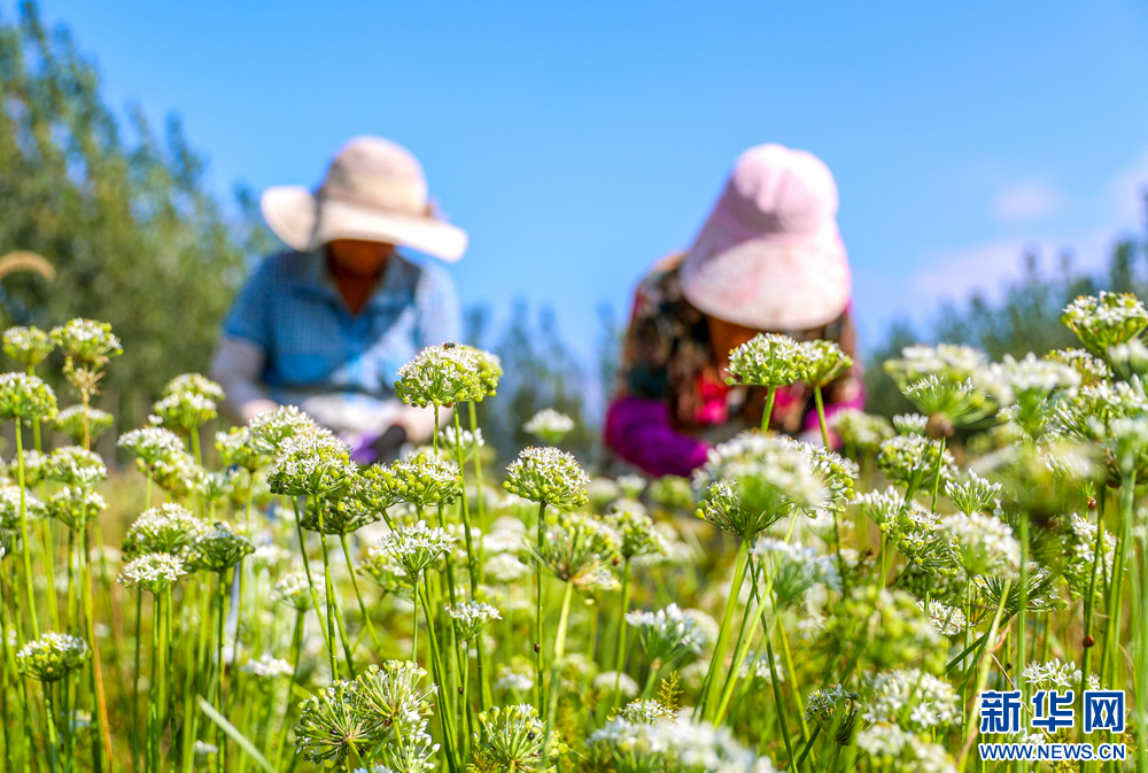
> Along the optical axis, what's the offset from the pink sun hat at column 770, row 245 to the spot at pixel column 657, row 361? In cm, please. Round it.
28
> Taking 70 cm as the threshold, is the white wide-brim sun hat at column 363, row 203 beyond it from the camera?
yes
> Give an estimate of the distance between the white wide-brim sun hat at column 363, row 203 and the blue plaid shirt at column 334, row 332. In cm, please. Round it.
25
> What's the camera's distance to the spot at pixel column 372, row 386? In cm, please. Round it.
167
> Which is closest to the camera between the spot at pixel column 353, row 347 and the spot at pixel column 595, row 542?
spot at pixel column 595, row 542
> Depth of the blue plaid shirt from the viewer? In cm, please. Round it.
165
